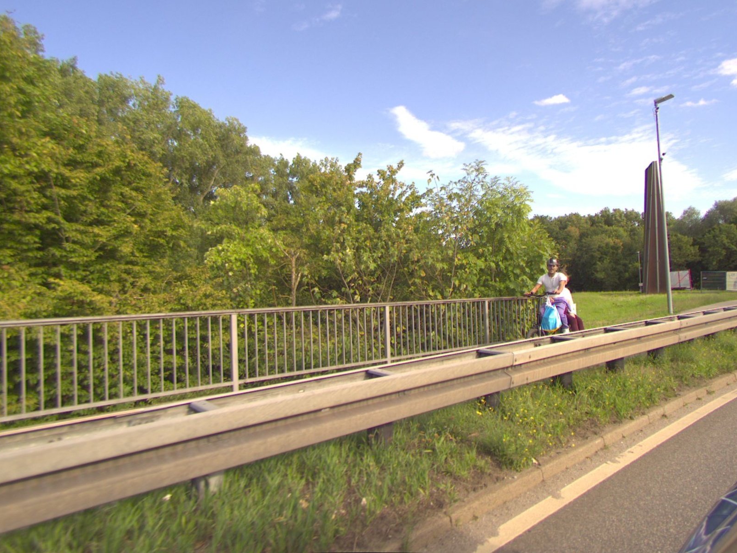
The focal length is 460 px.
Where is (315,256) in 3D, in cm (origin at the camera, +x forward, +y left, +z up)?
(1260, 146, 52)

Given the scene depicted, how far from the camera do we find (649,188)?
1752 inches

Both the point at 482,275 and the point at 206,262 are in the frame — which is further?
the point at 206,262

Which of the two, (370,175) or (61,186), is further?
(370,175)

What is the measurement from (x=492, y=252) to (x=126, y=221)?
28.9ft

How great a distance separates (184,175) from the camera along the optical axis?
57735 mm

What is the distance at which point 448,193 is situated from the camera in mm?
9158

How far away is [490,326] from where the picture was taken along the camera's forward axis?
8893mm

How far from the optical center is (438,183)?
8942 mm

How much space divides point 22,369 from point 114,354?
1.54m

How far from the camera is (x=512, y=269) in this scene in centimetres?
979

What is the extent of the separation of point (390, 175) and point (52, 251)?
9.20m

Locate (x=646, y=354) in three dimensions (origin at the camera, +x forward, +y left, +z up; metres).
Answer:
(6.69, -4.06, -1.09)

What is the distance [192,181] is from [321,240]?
203 feet

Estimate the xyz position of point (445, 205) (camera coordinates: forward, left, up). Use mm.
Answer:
(10495, -1782, 1565)

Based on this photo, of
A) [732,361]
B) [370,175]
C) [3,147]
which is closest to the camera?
[732,361]

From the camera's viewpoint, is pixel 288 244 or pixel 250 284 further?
pixel 288 244

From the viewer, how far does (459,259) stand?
9558 millimetres

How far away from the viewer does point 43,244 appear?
10164 millimetres

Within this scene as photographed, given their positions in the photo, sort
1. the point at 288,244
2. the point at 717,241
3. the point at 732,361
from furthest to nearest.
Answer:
the point at 717,241 → the point at 288,244 → the point at 732,361

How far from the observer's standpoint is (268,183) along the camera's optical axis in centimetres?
7479

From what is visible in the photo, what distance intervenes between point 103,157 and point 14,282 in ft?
11.9

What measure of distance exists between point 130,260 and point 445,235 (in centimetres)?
835
